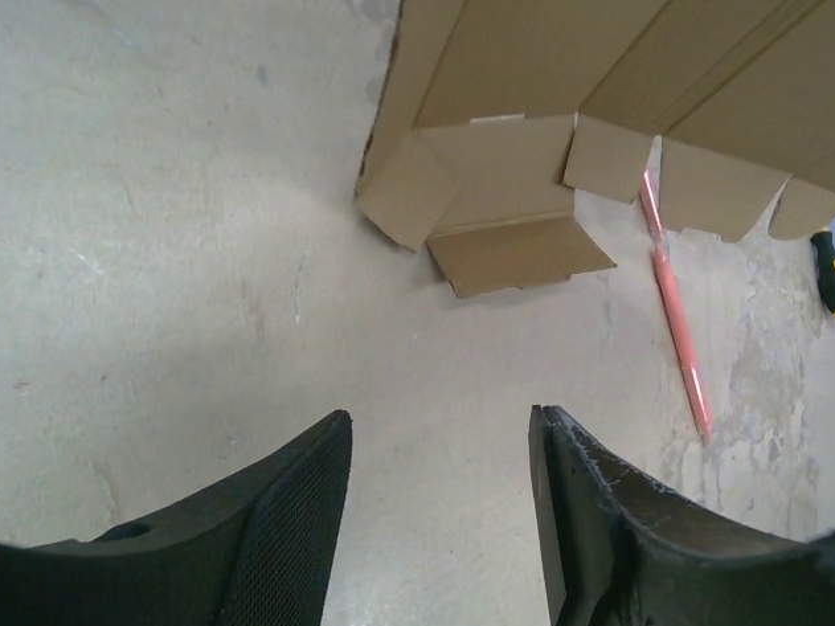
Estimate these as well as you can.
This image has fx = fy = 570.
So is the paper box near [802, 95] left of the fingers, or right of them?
right
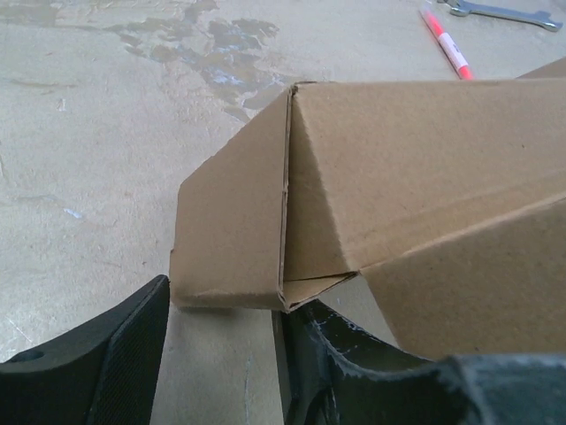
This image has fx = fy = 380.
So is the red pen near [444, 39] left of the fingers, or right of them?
right
